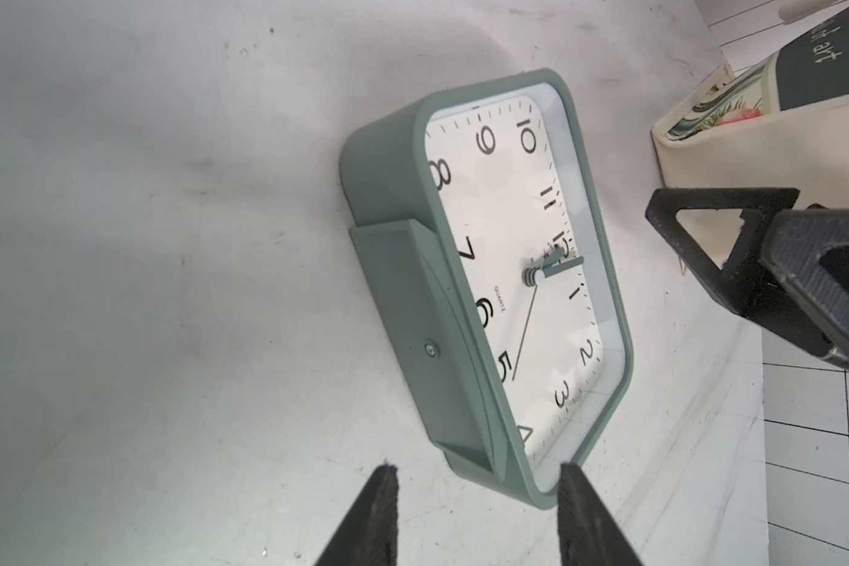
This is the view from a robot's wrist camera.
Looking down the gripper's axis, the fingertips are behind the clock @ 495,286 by 72 millimetres.
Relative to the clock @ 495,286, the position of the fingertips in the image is lower.
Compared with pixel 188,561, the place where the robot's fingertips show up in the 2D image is higher.
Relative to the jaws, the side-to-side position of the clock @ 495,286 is 11 millimetres right.
